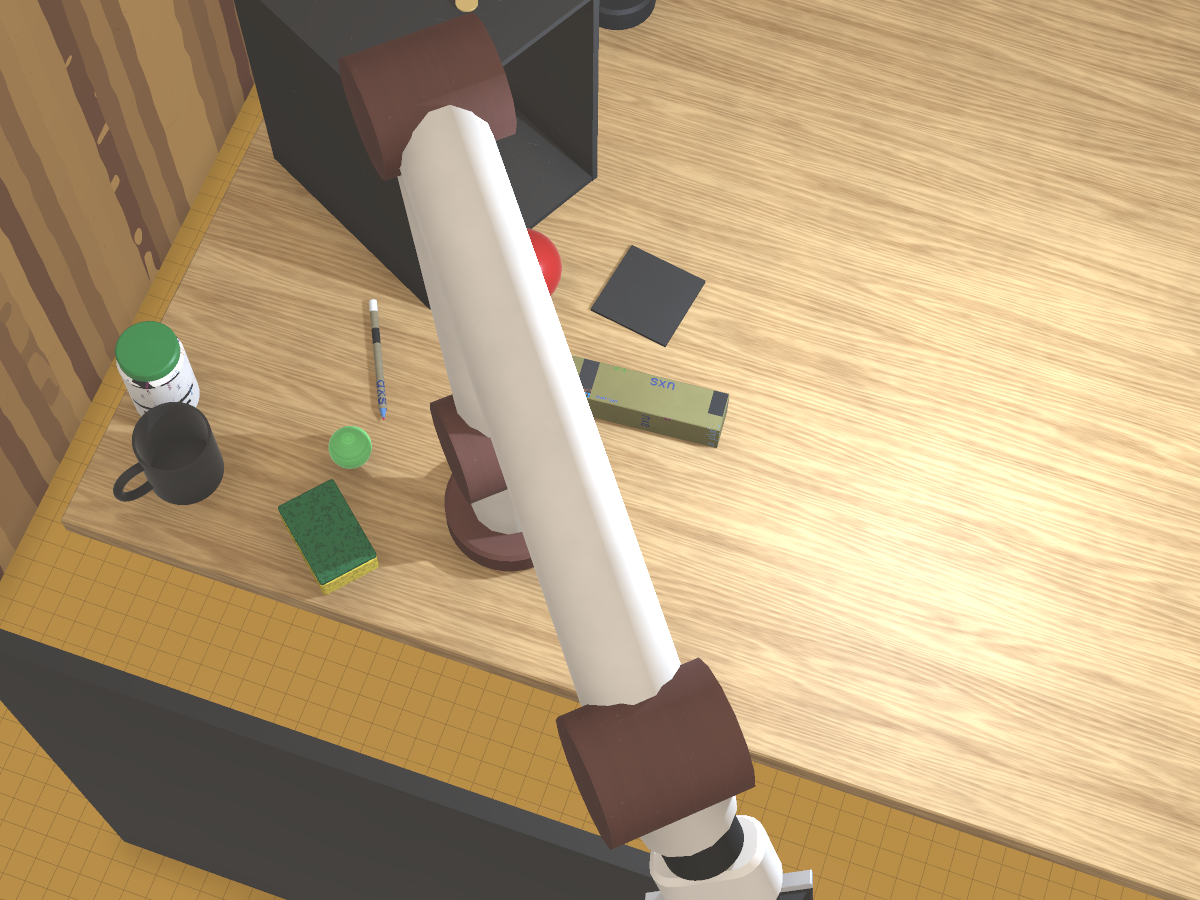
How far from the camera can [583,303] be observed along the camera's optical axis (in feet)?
6.803

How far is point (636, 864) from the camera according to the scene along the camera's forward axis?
1.712 meters

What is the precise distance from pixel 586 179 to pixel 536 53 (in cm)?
16.0

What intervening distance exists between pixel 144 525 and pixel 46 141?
66.6 centimetres

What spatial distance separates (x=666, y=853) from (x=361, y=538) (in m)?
0.640

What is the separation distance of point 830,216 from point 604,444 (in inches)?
14.37

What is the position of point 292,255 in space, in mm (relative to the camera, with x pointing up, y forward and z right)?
(207, 2095, -327)

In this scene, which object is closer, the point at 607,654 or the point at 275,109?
the point at 607,654

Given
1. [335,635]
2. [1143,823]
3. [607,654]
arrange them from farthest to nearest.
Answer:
[335,635], [1143,823], [607,654]

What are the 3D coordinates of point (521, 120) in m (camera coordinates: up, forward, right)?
(0.361, 2.161, -0.086)

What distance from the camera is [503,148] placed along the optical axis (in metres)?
2.146

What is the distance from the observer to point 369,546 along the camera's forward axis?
191.9 centimetres

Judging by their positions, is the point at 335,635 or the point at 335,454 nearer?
the point at 335,454

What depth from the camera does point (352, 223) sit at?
208.0 centimetres

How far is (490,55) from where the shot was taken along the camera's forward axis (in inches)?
57.85

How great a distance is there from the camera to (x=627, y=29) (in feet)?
7.293

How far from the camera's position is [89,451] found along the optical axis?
9.032 ft
